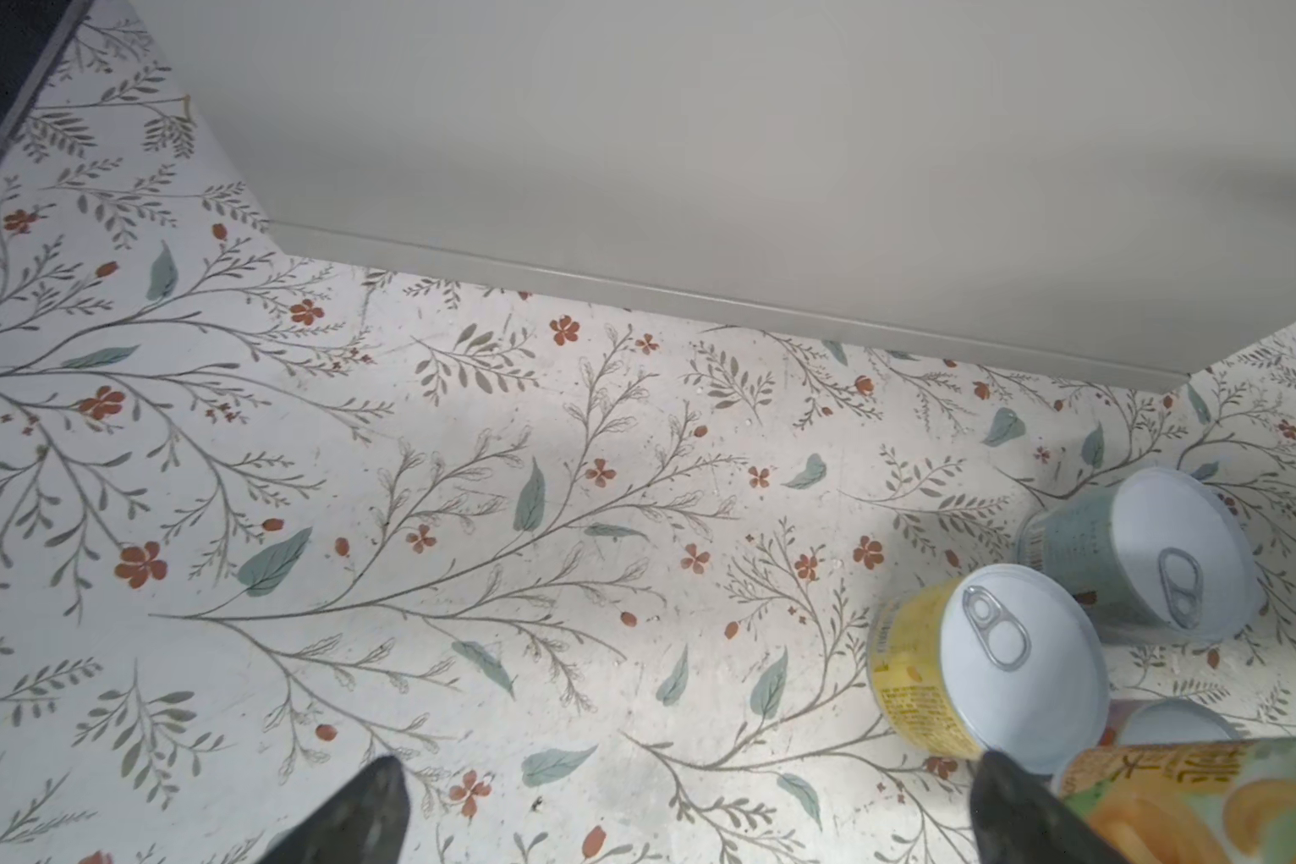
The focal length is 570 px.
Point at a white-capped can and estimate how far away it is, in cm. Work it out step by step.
Pixel: (986, 652)
Opposite edges: (887, 717), (1097, 640)
Size in the image = sqrt((1097 - 887)**2 + (717 - 640)**2) = 224 px
Physical size ~ 9.3 cm
Distance = focal length * physical size / size in the image = 570 * 9.3 / 224 = 23.7 cm
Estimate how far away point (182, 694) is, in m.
0.23
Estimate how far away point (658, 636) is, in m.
0.27
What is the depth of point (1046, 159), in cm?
22.2
